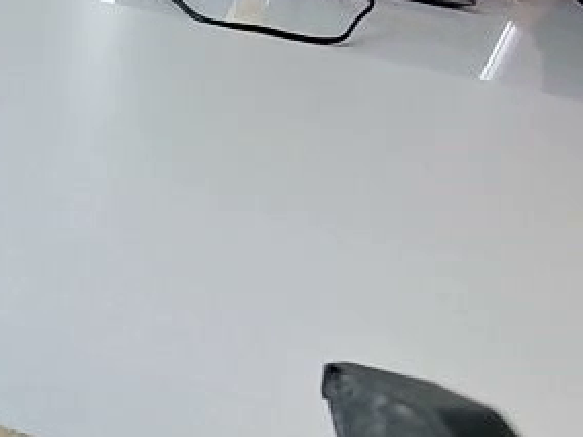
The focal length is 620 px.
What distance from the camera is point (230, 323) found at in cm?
19.2

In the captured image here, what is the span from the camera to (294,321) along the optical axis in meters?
0.203

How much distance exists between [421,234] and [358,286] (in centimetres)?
5.8

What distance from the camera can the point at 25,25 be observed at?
0.369m

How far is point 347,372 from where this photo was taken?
99 mm

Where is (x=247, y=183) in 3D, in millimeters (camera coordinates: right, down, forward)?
(-19, -15, 275)

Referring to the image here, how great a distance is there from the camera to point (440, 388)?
85 mm

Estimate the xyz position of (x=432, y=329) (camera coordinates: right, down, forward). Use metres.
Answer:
(0.047, 0.038, 0.220)

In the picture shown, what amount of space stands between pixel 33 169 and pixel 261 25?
287 mm

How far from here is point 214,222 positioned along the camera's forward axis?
241mm

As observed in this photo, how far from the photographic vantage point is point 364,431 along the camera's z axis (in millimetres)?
89

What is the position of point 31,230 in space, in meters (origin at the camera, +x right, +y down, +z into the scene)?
(-0.086, 0.003, 0.201)

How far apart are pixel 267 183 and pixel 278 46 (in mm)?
201

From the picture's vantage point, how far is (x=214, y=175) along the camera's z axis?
0.898ft

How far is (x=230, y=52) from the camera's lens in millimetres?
419
